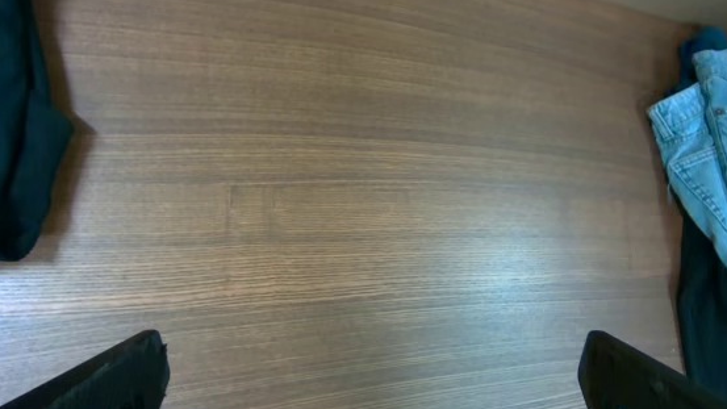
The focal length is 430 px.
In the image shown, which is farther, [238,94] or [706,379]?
[706,379]

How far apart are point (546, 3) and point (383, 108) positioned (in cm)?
29.8

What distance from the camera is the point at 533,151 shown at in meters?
0.49

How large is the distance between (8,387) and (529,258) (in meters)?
0.46

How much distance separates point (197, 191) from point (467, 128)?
284 mm

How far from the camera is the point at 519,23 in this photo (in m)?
0.52

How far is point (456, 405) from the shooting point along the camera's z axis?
0.41 metres

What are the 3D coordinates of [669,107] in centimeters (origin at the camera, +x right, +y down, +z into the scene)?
(40.9, -13.0, 55.0)

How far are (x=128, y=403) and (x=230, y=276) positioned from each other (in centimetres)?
28.2

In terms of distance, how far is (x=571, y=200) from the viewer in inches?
19.78

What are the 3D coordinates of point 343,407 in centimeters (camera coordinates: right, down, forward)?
(-1.7, 17.5, 37.0)

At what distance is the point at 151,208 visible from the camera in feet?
1.14

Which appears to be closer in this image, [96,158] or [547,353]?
[96,158]

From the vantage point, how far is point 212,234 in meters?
0.36

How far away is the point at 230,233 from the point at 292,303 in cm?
7.9

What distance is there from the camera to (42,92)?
12.39 inches

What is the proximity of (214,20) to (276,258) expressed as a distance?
0.22 metres

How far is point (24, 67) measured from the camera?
0.31 metres

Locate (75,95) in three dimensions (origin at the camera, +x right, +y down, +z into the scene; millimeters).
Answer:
(-228, -87, 342)

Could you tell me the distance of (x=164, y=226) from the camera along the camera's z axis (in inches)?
13.66

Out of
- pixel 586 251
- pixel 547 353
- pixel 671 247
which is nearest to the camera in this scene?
pixel 547 353

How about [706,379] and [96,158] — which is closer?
[96,158]

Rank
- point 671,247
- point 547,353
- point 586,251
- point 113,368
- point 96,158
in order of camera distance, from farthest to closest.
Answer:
1. point 671,247
2. point 586,251
3. point 547,353
4. point 96,158
5. point 113,368
